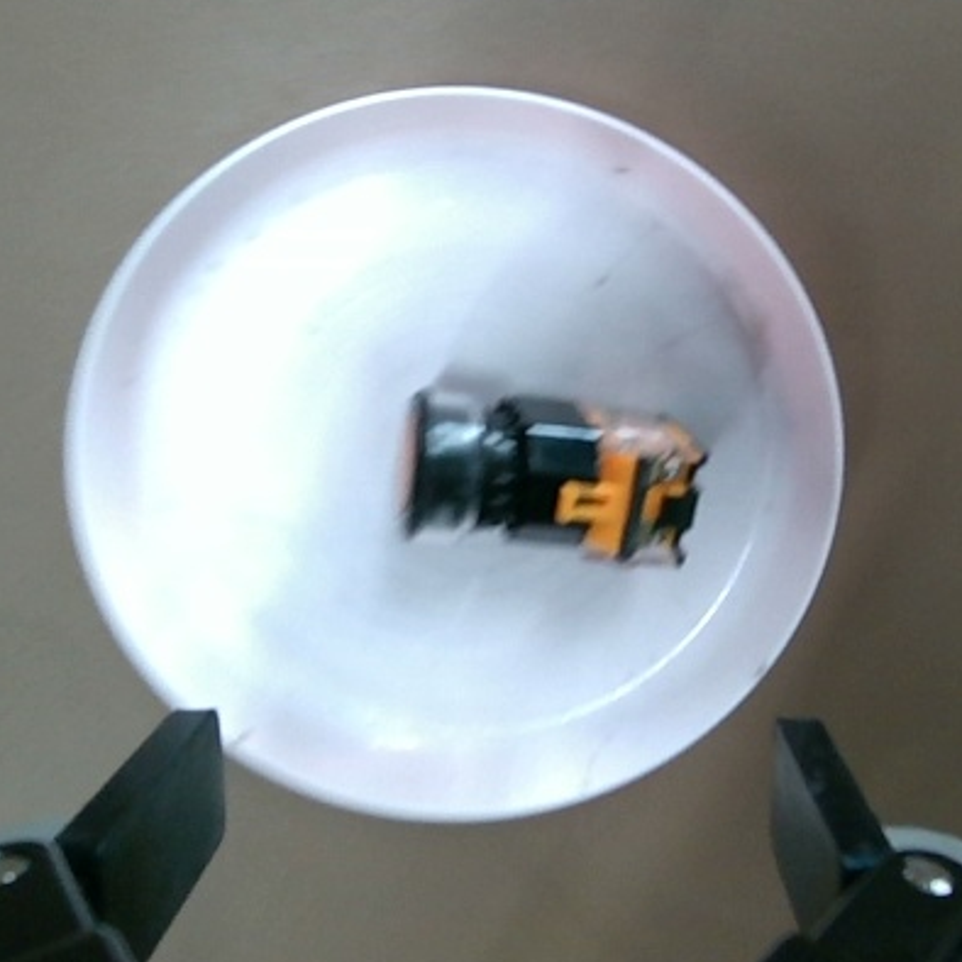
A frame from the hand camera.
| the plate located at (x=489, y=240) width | 18.8 cm. |
